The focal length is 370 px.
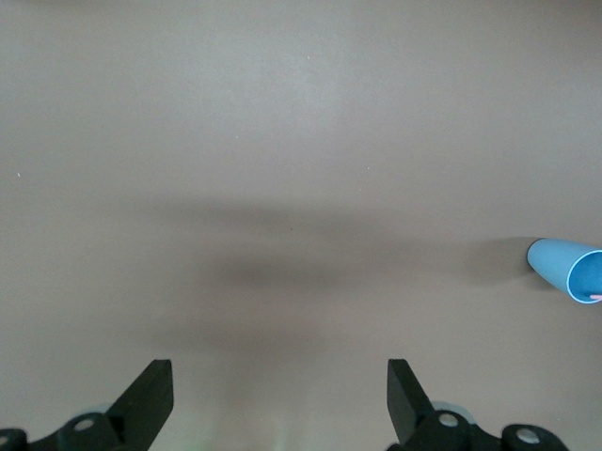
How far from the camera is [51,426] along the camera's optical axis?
623 mm

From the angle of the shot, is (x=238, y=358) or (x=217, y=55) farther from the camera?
(x=238, y=358)

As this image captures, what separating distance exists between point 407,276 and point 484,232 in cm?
14.2

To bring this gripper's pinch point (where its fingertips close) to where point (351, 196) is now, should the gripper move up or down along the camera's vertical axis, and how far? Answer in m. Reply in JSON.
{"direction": "up", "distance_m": 0.112}

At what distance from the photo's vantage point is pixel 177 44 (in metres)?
0.483

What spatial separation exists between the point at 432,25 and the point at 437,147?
167 millimetres

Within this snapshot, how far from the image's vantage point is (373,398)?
651mm

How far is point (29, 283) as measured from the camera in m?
0.554

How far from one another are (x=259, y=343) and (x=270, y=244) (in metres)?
0.174

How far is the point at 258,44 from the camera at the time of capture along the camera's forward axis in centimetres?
48.9

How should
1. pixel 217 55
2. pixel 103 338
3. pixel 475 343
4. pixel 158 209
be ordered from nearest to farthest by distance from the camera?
pixel 217 55 < pixel 158 209 < pixel 103 338 < pixel 475 343

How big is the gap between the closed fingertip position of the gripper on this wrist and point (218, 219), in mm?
409

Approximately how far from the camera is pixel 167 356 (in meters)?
0.602

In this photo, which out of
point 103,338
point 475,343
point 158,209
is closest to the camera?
point 158,209

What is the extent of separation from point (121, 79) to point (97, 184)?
15.2 cm

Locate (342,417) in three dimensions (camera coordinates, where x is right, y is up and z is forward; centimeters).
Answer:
(7.1, -34.2, 65.8)

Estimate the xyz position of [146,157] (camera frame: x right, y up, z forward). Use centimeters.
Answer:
(-22.5, 10.3, 51.8)

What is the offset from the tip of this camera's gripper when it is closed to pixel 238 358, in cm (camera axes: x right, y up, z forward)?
(-10.0, -15.5, 44.8)

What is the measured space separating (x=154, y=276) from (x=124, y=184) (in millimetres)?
147

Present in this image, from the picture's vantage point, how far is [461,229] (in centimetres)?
57.9

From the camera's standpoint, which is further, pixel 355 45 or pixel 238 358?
pixel 238 358

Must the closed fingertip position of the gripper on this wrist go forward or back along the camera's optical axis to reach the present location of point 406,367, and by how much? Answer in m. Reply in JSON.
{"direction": "back", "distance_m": 0.025}

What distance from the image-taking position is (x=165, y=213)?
541 mm

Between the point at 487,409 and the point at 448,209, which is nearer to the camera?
the point at 448,209

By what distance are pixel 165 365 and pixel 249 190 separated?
0.411 m

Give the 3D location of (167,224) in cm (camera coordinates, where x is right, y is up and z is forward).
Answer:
(-20.4, 0.8, 54.5)

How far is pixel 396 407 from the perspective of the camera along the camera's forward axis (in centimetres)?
13.5
